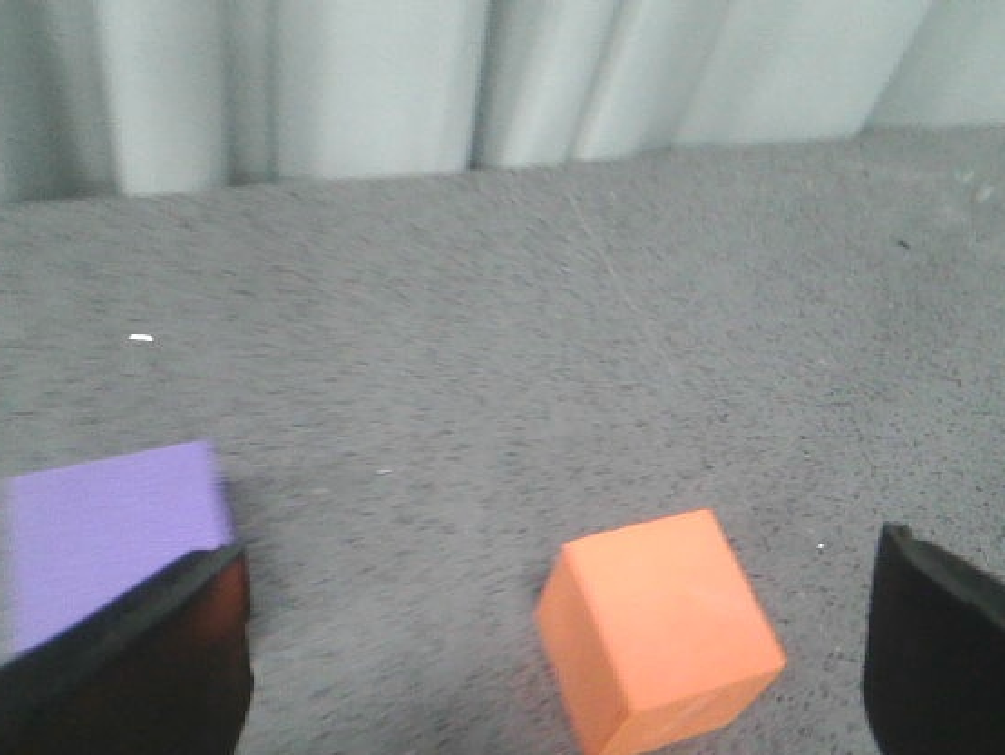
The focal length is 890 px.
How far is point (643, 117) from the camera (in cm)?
55.5
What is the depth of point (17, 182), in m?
0.452
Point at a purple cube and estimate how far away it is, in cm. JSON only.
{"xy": [93, 527], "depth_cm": 27.7}
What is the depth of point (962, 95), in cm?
67.8
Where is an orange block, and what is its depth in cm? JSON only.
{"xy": [661, 645], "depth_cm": 28.9}
